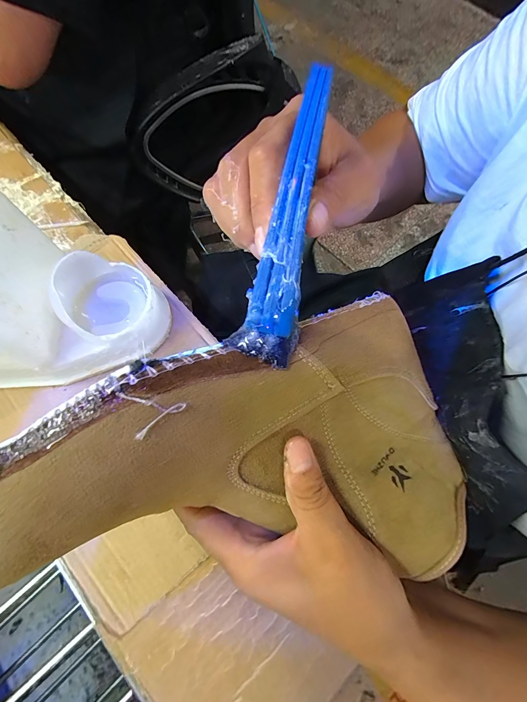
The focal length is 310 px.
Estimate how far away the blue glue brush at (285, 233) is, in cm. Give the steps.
Opposite edges: (333, 68), (243, 353)
Real size across the view ≈ 13.9 cm
Apparent size = √((333 - 243)² + (353 - 68)²) = 299 px
Distance = focal length · real size / apparent size = 310 · 13.9 / 299 = 14.4 cm
